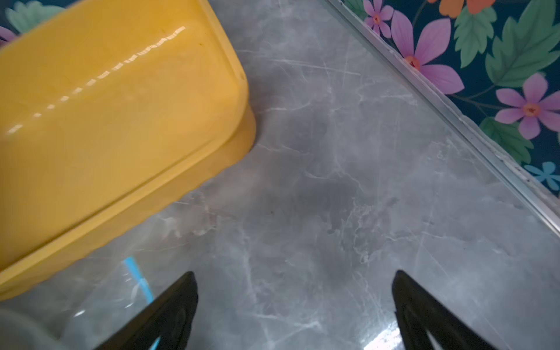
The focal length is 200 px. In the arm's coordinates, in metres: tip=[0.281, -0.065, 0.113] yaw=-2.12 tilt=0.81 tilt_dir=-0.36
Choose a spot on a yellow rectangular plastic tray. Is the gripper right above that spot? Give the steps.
Yellow rectangular plastic tray: pixel (127, 119)
Going straight down, the gripper lands at: (310, 263)
Error right in the image ≈ -0.248 m
Error up in the image ≈ 0.165 m
Image right, in the arm's axes = (cos(yaw), sin(yaw)) = (cos(-2.12), sin(-2.12)) = (-0.522, -0.853)
Image up, in the arm's axes = (-sin(yaw), cos(yaw)) = (0.853, -0.522)
Move = error right · image right + error up · image up = -0.248 · (-0.522, -0.853) + 0.165 · (0.853, -0.522) = (0.270, 0.125) m
New position = tip + move = (0.281, -0.065) + (0.270, 0.125) = (0.551, 0.060) m
Distance to move = √(0.270² + 0.125²) = 0.298 m
Lined up (within 0.02 m)? 0.298 ≥ 0.02, so no
